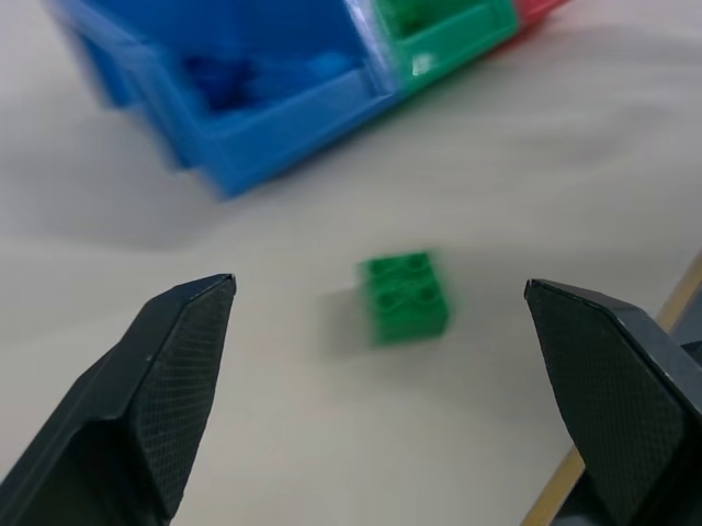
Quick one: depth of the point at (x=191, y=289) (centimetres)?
around 8.3 centimeters
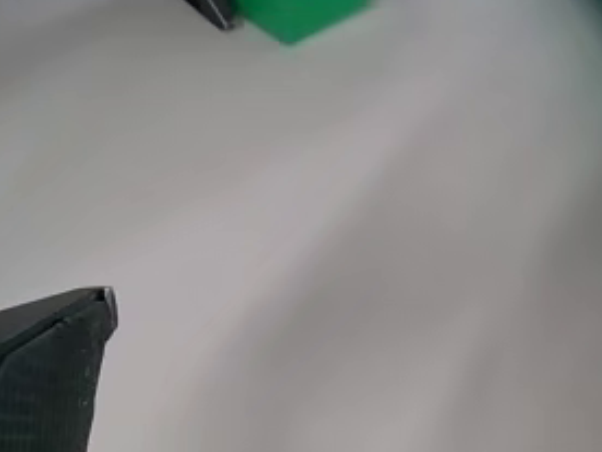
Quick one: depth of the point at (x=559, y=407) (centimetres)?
around 15.7 centimeters
